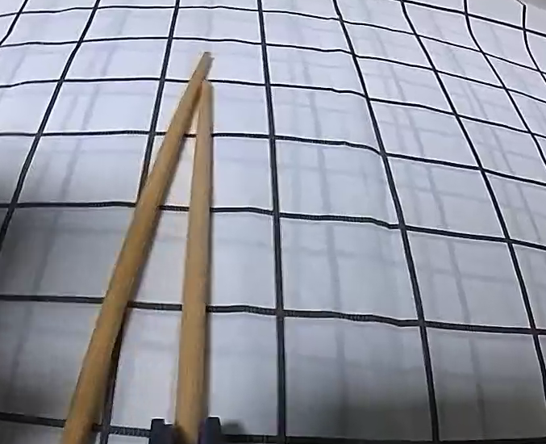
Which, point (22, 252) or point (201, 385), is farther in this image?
point (22, 252)

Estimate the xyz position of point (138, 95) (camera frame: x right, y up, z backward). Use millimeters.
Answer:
(-57, 57, -209)

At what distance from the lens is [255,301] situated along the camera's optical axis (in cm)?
15.0

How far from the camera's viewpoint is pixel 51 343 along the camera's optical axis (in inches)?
5.14

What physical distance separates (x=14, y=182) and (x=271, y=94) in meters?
0.115

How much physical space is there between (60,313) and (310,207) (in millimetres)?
93

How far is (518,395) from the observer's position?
0.467ft

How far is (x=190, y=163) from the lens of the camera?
184 millimetres

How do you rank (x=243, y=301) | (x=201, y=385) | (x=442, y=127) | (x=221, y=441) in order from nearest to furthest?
(x=221, y=441), (x=201, y=385), (x=243, y=301), (x=442, y=127)

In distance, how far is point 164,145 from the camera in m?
0.186

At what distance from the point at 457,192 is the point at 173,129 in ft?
0.384

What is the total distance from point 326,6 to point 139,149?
0.170 m

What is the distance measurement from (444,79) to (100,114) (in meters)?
0.179

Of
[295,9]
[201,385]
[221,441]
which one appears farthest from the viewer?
[295,9]

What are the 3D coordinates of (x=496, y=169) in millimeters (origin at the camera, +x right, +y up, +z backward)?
(103, 28, -213)

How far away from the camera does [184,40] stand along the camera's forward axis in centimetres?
24.3

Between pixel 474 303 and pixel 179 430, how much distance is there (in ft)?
0.357

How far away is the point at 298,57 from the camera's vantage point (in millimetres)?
245

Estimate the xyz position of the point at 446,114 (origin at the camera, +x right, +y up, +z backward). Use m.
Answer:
(0.087, 0.056, -0.233)

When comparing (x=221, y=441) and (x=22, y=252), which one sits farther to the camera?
(x=22, y=252)

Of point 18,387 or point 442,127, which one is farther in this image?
point 442,127

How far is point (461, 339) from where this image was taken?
15.2cm

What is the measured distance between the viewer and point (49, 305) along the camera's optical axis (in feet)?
0.455
